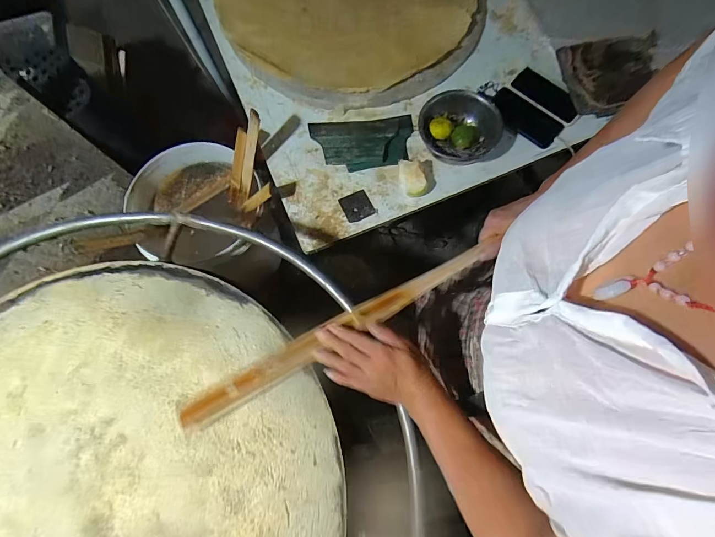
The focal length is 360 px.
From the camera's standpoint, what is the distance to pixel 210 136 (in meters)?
1.826

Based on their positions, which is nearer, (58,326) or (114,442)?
(114,442)

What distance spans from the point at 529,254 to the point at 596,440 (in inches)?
5.48

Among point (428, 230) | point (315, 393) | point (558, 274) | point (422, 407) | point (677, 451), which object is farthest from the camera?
point (428, 230)

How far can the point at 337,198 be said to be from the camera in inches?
29.90

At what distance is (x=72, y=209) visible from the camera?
81.0cm

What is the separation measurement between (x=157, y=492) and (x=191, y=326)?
20.8cm

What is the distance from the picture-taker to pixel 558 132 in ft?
2.597

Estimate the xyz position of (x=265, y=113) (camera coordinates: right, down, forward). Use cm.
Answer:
(-21.1, -35.5, 83.2)

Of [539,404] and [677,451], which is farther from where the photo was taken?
[539,404]

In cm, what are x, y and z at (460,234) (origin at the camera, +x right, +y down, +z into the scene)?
(39.6, -13.1, 139.7)

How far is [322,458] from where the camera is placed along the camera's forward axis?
46.2 cm

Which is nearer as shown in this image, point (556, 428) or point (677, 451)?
point (677, 451)

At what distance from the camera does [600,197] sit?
24.9 centimetres

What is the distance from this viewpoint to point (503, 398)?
26.3cm

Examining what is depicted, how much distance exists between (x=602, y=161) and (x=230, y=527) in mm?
547

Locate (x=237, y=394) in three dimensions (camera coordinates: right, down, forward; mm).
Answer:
(-157, 164, 473)

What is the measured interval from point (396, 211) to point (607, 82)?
0.547m

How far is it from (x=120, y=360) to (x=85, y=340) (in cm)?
6.2

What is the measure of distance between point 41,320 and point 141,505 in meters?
0.297

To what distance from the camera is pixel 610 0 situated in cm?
95.2

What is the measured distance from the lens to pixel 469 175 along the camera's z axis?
30.08 inches

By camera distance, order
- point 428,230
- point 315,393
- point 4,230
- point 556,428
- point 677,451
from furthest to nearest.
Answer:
point 428,230 → point 4,230 → point 315,393 → point 556,428 → point 677,451
